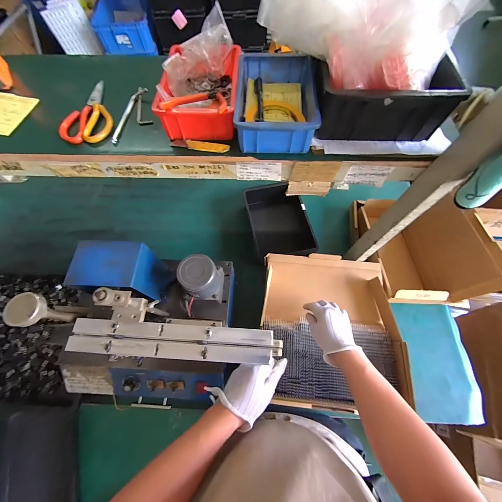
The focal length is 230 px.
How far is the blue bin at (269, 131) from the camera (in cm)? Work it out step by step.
Edge pixels: (278, 54), (278, 154)
Physical size across the view: about 17.6 cm
Size in the image = 154 - 54 = 100 px
Depth = focal length * physical size / size in the image = 230 * 17.6 / 100 = 40.5 cm
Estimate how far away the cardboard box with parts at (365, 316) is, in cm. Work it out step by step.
Edge pixels: (337, 255), (338, 410)
Physical size across the view: about 39.9 cm
Size in the image = sqrt((338 - 337)^2 + (410 - 255)^2) = 155 px
Depth = focal length * physical size / size in the image = 230 * 39.9 / 155 = 59.2 cm
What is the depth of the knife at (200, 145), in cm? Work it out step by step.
Edge pixels: (170, 142), (230, 149)
Physical size across the view: about 10.6 cm
Size in the image = sqrt((230 - 170)^2 + (149 - 142)^2) = 60 px
Depth = focal length * physical size / size in the image = 230 * 10.6 / 60 = 40.6 cm
